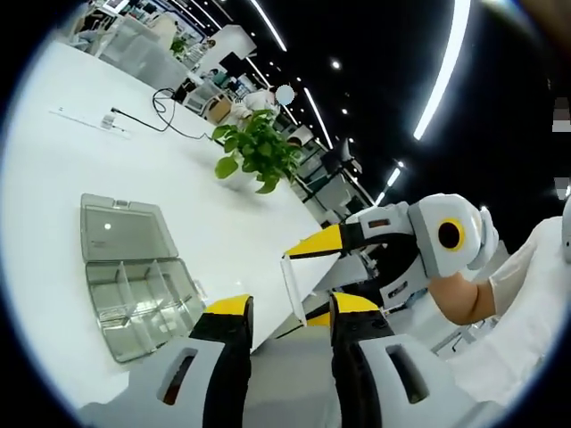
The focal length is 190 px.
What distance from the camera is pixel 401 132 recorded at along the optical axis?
3080 mm

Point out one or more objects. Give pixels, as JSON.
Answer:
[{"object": "open clear plastic box", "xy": [135, 277]}, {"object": "white table", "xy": [53, 178]}]

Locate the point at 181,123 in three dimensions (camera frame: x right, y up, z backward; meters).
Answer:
(-0.501, 0.417, -0.695)

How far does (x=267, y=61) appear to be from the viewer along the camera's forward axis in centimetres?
432.0

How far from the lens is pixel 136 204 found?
0.24 meters

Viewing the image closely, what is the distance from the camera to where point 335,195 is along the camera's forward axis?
5722 millimetres

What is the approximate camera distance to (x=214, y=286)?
327mm

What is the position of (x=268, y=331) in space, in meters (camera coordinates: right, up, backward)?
(-0.047, -0.255, -0.349)

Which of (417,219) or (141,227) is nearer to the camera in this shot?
(417,219)

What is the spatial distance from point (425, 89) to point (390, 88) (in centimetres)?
77.7

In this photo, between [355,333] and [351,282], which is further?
[351,282]

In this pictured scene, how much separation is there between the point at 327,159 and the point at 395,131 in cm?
245.1

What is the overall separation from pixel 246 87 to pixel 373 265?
17.206ft

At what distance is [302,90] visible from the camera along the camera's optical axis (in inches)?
179.62

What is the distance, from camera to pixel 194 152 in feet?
2.07

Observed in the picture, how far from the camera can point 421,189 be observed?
3668 mm

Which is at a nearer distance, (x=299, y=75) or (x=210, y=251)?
(x=210, y=251)

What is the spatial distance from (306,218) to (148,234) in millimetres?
1342
